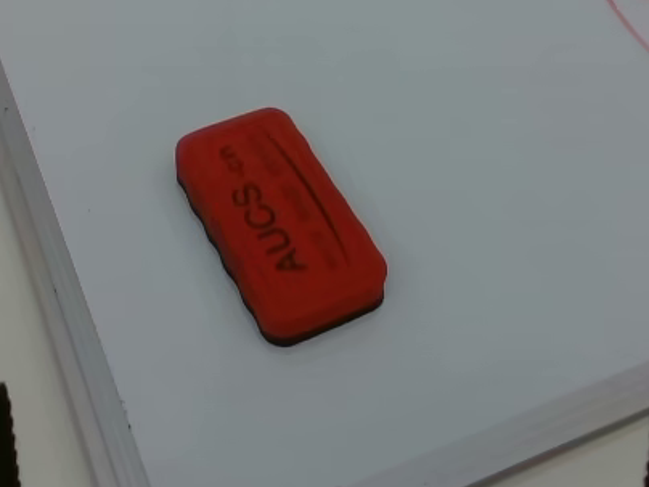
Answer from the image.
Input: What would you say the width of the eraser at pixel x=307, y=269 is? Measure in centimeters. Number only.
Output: 6
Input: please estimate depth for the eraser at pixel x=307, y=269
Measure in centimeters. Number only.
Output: 40
